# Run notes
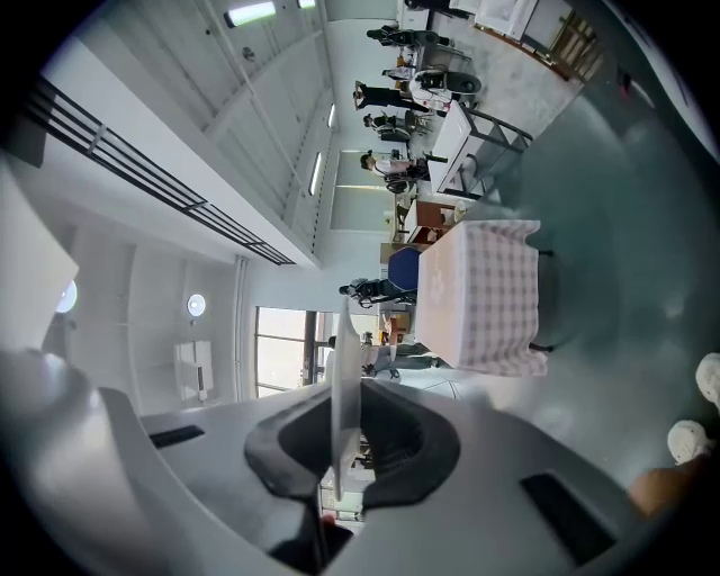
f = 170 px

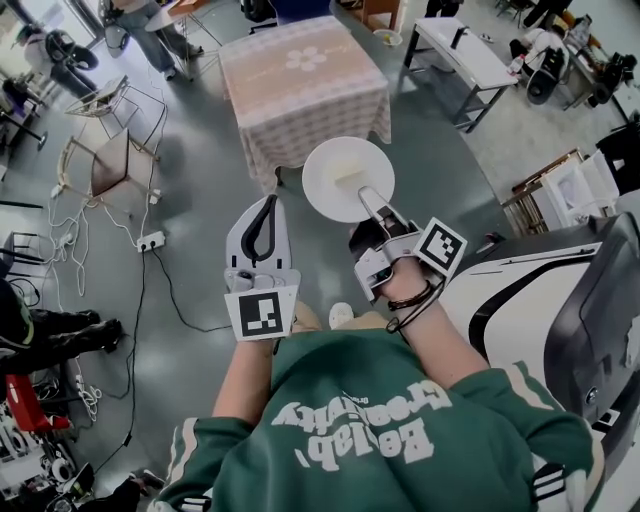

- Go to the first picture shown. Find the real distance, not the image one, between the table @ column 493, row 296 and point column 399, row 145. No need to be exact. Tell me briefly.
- I get 6.8 m.
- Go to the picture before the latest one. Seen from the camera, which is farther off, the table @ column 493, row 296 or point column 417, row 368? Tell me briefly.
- Point column 417, row 368 lies farther out.
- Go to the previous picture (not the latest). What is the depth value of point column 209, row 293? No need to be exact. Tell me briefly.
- It's 4.0 m away.
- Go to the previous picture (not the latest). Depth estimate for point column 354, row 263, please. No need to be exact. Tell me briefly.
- 4.5 m or so.
